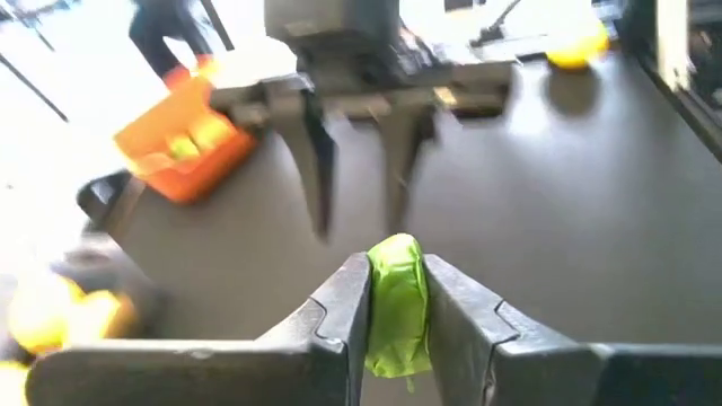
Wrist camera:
How long would a straight line from the spot at (455, 45) to the spot at (104, 74) be?
[A] 111.8 cm
[B] 310.8 cm
[C] 67.1 cm
[D] 186.4 cm
B
How long would a straight line from the spot at (414, 363) to the spot at (308, 268) be?
[A] 28.8 cm
[B] 58.1 cm
[C] 117.3 cm
A
How long would a straight line from the spot at (29, 97) to the spot at (362, 135) be?
[A] 324.3 cm
[B] 159.0 cm
A
What distance separates the spot at (414, 363) from the camera?
[A] 3.2 cm
[B] 9.6 cm
[C] 16.7 cm
[D] 5.6 cm
B
What distance is the spot at (308, 268) from the camera at?
[A] 37.4 cm
[B] 22.1 cm
A
